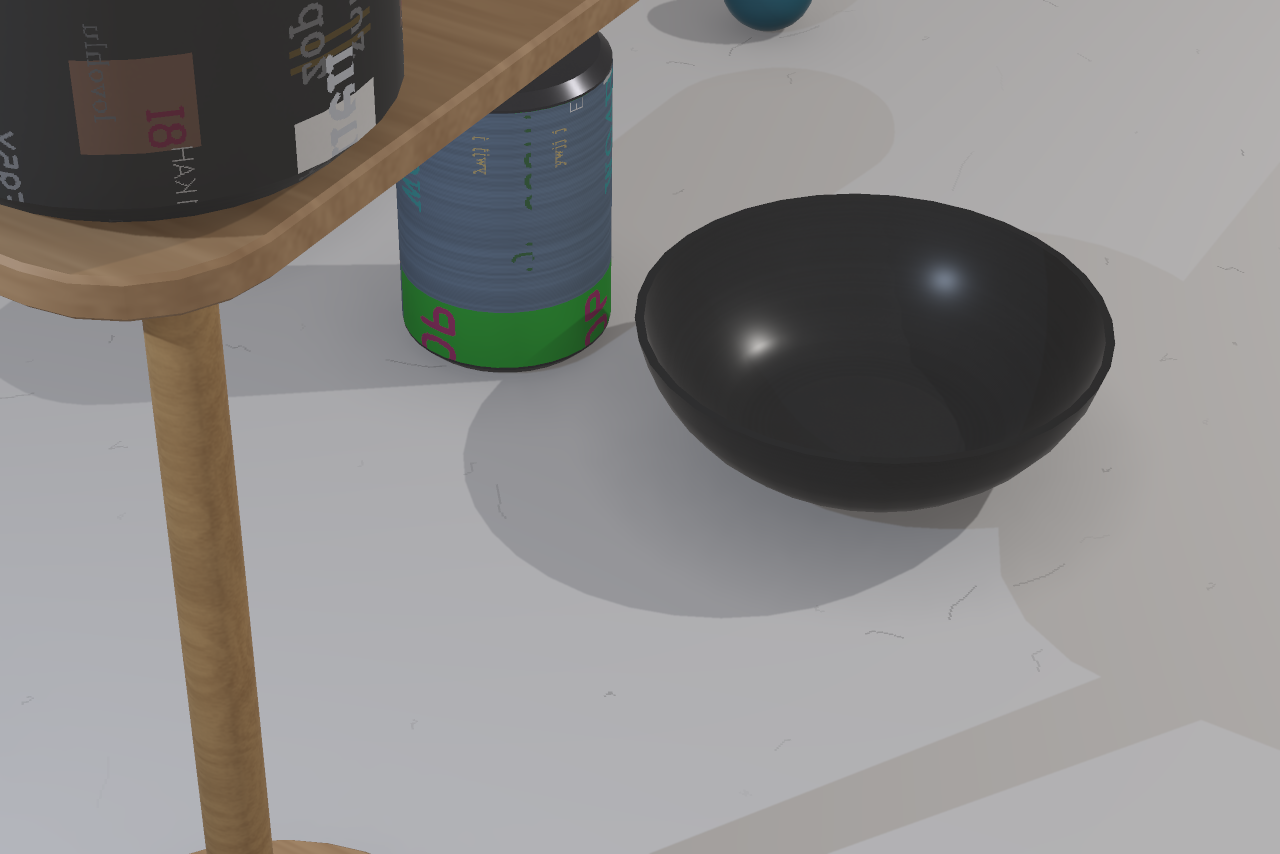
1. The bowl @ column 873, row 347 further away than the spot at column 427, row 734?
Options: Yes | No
Yes
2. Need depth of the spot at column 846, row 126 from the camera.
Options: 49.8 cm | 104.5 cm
104.5 cm
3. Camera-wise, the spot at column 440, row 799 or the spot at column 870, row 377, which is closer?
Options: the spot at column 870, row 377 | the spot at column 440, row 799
the spot at column 440, row 799
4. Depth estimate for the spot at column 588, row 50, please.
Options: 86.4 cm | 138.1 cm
86.4 cm
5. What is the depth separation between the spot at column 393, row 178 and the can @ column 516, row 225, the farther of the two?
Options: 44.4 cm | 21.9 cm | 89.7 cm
44.4 cm
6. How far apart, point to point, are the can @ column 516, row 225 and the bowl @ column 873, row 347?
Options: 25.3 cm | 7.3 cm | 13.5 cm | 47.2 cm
13.5 cm
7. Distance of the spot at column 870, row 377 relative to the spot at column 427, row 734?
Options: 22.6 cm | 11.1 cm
22.6 cm
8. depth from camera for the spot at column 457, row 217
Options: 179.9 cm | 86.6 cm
86.6 cm
